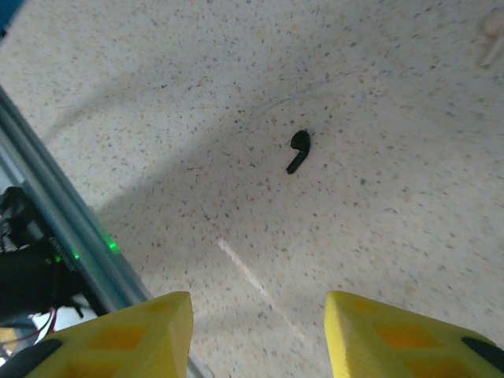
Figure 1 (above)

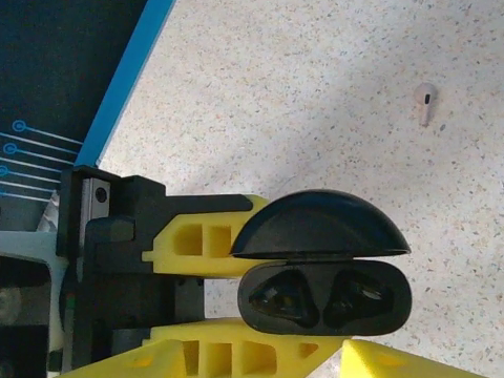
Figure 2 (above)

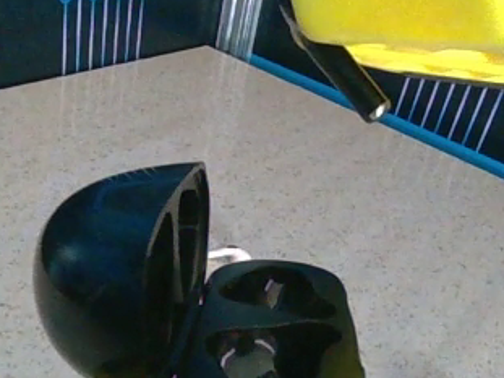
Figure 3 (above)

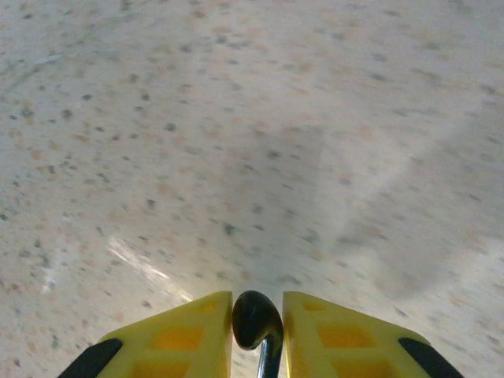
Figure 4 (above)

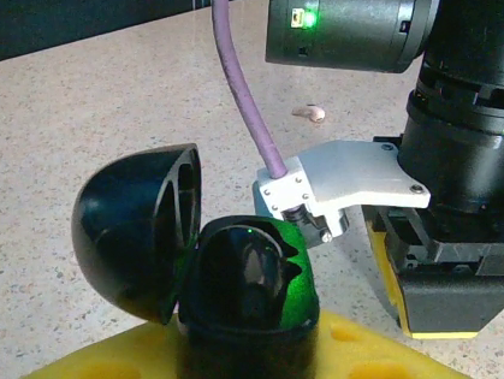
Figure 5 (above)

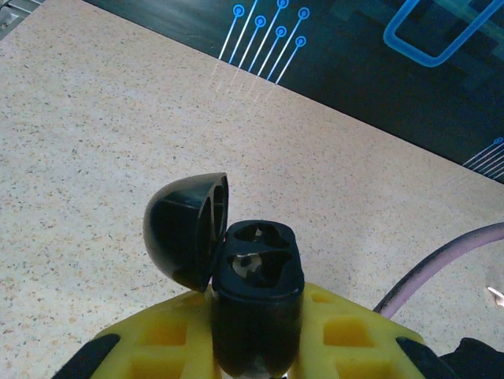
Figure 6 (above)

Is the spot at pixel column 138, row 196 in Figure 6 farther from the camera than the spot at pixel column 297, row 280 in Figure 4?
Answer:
Yes.
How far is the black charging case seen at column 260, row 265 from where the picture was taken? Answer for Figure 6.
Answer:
7.5 cm.
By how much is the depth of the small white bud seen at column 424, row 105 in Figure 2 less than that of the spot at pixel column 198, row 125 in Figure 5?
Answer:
14.1 cm.
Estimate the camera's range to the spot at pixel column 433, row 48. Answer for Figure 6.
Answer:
50.9 cm.
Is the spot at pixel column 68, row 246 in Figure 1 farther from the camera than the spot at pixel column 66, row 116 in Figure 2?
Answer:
No.
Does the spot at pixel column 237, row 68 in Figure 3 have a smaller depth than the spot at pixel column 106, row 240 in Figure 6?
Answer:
No.
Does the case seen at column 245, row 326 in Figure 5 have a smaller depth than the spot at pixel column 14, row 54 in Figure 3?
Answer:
Yes.
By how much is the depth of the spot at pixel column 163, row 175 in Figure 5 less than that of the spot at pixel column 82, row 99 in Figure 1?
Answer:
23.0 cm.
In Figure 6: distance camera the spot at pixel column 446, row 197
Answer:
59.9 cm.
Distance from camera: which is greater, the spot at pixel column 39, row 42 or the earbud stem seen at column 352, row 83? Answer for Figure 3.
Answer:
The spot at pixel column 39, row 42.
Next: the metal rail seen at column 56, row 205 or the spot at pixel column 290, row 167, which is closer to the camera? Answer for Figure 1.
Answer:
The spot at pixel column 290, row 167.
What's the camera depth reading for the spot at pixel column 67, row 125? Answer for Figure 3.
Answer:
59.0 cm.
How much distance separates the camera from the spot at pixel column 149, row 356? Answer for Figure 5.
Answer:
7.5 cm.
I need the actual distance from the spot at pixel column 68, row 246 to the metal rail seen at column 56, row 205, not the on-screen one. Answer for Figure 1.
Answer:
4.7 cm.
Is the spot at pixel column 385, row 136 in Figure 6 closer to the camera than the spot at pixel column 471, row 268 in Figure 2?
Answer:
No.
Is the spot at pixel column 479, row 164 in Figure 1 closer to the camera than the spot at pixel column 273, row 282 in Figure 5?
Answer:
No.
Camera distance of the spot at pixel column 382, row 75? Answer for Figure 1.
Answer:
20.9 cm.
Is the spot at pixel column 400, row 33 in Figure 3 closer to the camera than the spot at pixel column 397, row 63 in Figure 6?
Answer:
Yes.
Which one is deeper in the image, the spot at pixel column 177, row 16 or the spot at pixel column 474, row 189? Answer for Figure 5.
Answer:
The spot at pixel column 177, row 16.
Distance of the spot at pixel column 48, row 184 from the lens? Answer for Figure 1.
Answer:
31.7 cm.
